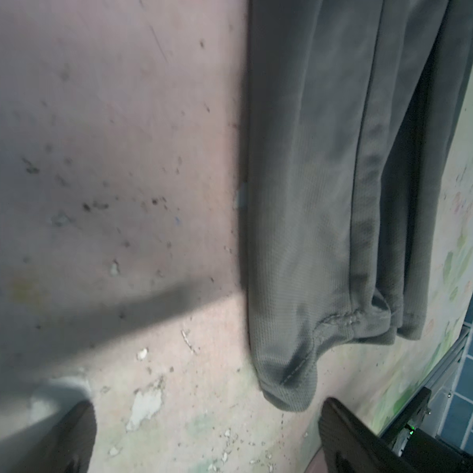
**Question:** my fingertips and the grey cloth at pixel x=358, y=69: how far apart in centimeters? A rough figure will do.
**Answer:** 15 cm

